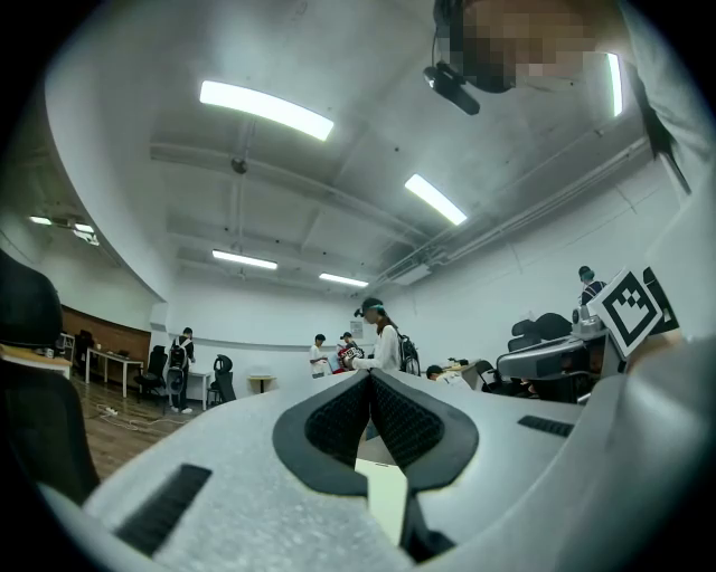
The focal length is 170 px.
In the real scene, the spot at pixel column 308, row 263 and the spot at pixel column 478, row 364 are separated by 11.9 ft, point to point.
In the real scene, the spot at pixel column 499, row 303 and the spot at pixel column 460, row 318 are separated by 2.8 ft, point to point.
In the real scene, the spot at pixel column 327, row 240 and the spot at pixel column 398, row 226 are separated by 4.8 ft, point to point.
From where the picture was taken, the spot at pixel column 478, row 364 is about 6.9 ft away.
